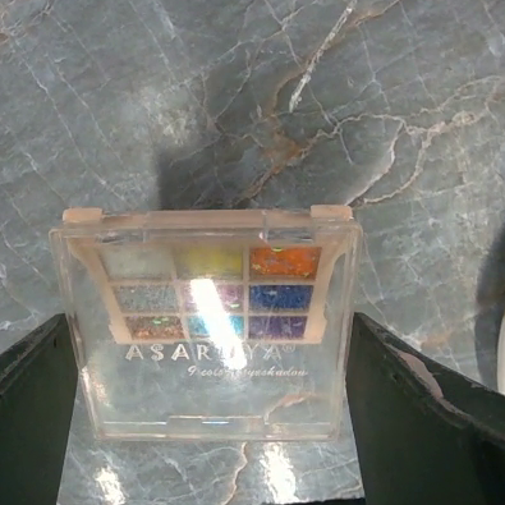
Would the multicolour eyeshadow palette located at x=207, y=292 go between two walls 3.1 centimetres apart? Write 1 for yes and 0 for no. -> 0
